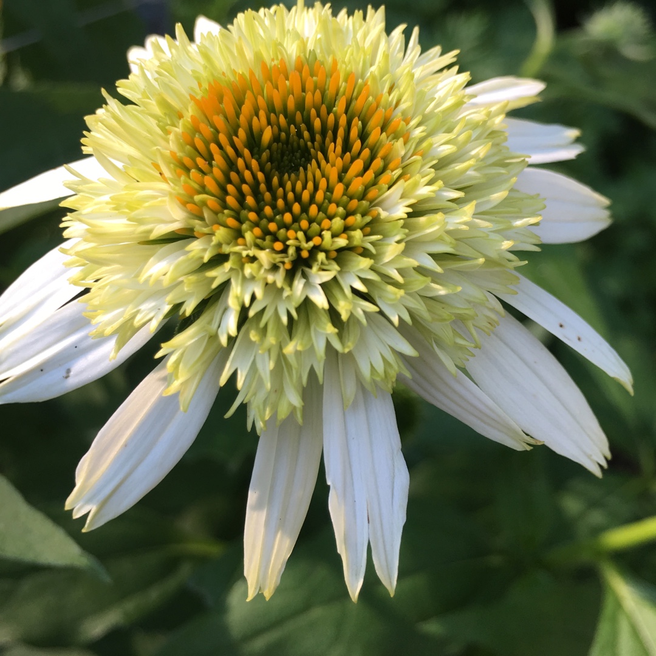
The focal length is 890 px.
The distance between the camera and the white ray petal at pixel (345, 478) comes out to 10.1 cm.
